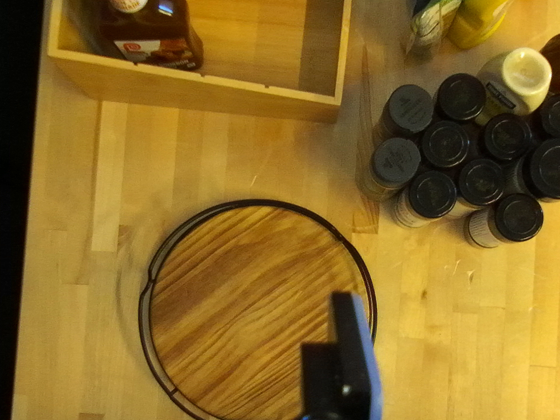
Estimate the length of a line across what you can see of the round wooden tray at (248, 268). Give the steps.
Real span: about 24.4 cm
Opposite edges: (168, 394), (329, 224)
Span in the image = sqrt((329 - 168)^2 + (394 - 224)^2) = 234 px
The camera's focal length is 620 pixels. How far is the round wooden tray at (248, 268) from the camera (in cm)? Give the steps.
Depth = focal length * real span / span in the image = 620 * 24.4 / 234 = 64.6 cm
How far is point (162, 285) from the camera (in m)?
0.651
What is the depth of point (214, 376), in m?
0.647
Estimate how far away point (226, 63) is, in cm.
67.1
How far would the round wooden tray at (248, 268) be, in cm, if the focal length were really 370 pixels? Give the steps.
Depth = focal length * real span / span in the image = 370 * 24.4 / 234 = 38.6 cm
